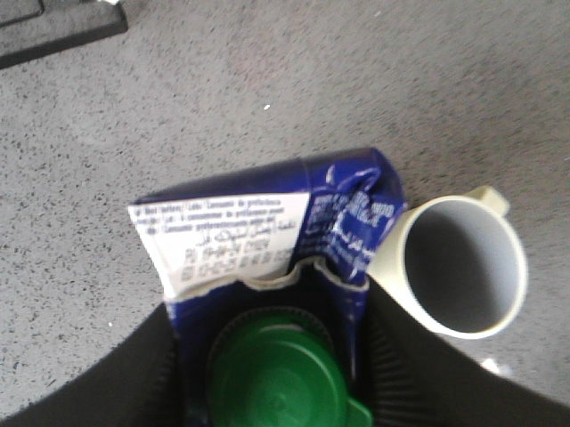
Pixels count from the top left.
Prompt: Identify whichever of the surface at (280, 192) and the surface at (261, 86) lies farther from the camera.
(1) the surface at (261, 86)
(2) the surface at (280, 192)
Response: 1

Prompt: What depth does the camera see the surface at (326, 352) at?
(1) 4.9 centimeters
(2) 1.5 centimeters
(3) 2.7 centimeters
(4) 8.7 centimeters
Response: 4

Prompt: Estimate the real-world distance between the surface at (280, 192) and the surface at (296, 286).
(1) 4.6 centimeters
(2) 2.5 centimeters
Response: 2

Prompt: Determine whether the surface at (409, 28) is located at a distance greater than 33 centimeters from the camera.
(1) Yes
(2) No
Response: 1

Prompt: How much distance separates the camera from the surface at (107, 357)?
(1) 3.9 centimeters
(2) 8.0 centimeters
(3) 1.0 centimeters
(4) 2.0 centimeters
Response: 2

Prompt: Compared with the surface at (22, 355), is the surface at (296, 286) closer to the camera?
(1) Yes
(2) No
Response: 1

